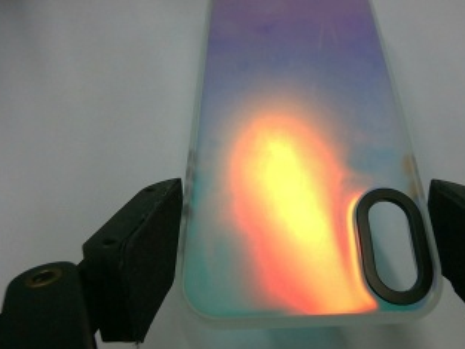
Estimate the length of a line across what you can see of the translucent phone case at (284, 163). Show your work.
Actual size: about 6.7 cm
Endpoints: (189, 163), (412, 163)
Size in pixels = 412 - 189 = 223 px
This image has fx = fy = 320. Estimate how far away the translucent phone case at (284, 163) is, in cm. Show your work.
Depth = focal length * actual size / size in pixels = 320 * 6.7 / 223 = 9.6 cm
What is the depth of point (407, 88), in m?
0.168
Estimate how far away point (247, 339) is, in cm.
11.5
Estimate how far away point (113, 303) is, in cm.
6.4
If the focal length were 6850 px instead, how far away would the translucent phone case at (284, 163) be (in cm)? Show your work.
Depth = focal length * actual size / size in pixels = 6850 * 6.7 / 223 = 205.8 cm
